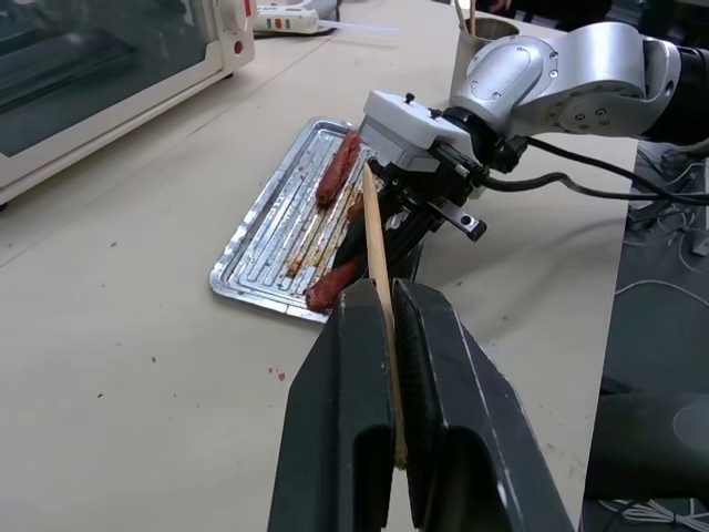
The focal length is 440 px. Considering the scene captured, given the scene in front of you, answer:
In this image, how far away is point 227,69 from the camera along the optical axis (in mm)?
464

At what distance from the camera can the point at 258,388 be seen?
247 millimetres

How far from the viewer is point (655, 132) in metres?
0.296

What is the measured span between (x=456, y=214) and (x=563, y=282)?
0.099 m

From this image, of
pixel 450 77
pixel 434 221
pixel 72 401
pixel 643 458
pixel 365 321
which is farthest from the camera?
pixel 450 77

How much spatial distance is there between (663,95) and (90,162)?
0.446m

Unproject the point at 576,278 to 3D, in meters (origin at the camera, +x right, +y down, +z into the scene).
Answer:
(0.161, 0.008, 0.312)

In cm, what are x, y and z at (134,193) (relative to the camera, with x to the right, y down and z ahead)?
(-18.2, -6.2, 35.9)

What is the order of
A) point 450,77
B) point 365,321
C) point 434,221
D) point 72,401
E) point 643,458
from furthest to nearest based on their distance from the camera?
point 450,77, point 643,458, point 434,221, point 72,401, point 365,321

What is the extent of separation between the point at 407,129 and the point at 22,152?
0.930 feet

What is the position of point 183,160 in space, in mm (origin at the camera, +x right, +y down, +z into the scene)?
(-153, -97, 391)

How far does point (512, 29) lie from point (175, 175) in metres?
0.368

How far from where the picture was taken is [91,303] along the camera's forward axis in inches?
11.26

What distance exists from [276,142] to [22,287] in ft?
0.769

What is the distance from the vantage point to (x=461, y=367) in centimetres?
6.7

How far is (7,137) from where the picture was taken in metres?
0.304

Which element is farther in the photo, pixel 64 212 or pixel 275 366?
pixel 64 212

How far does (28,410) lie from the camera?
237 mm

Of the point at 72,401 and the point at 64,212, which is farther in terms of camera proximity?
the point at 64,212

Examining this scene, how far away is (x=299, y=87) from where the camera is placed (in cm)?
48.9

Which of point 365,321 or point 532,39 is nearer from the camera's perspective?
point 365,321

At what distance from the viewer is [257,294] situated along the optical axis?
290 millimetres

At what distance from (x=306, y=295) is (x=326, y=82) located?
31.1 centimetres
